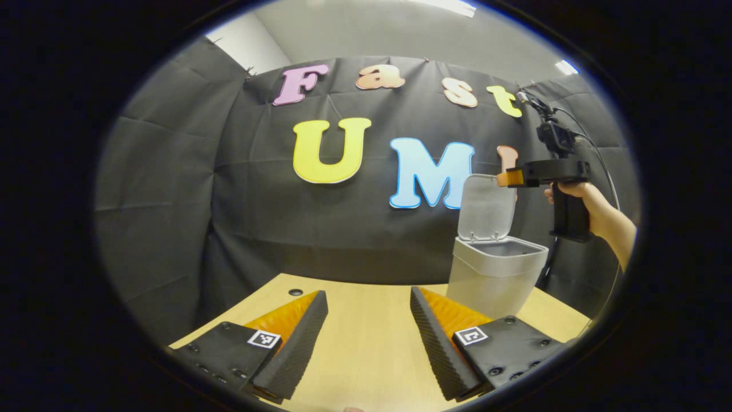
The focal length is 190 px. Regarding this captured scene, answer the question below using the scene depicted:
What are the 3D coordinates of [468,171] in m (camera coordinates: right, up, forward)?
(0.410, 0.181, 0.633)

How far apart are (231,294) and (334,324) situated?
754mm

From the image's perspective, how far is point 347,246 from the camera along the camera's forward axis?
67.3cm

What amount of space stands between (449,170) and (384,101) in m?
0.432

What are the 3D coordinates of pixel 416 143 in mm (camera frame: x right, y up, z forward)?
(194, 297, 647)

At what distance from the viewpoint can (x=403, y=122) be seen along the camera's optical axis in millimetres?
649

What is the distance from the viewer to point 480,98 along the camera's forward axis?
614mm

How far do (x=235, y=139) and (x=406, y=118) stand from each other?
85.1cm

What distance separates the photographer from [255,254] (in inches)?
27.76

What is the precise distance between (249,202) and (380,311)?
0.728 meters

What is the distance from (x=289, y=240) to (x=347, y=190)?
1.084 ft

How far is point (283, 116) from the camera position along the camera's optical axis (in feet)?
2.244

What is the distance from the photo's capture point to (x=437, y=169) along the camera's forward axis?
0.643 m

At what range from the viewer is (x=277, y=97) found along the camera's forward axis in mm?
687

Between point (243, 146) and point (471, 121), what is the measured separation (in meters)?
1.078

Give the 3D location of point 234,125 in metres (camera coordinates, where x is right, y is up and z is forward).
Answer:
(-0.725, 0.537, 0.708)

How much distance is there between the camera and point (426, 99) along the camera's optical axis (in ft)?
2.090

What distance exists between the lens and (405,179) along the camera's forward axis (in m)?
0.652
